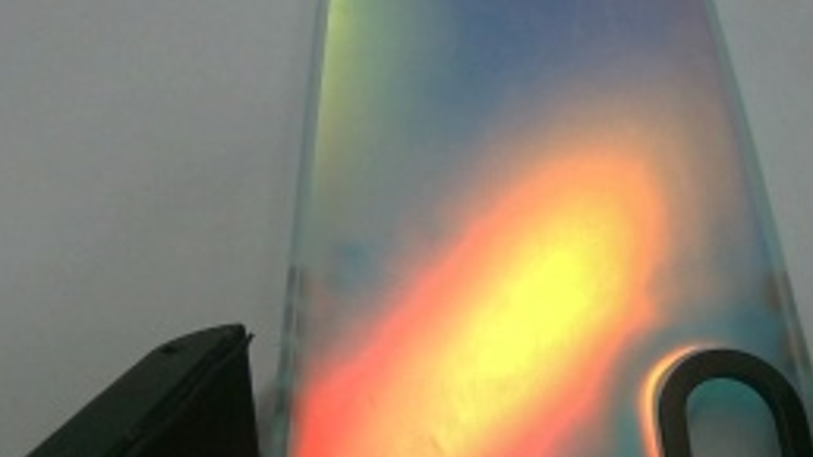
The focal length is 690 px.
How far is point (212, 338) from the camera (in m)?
0.082
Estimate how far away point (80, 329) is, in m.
0.110
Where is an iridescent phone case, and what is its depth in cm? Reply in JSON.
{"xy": [537, 288], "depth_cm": 10.0}
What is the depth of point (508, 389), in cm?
9.4
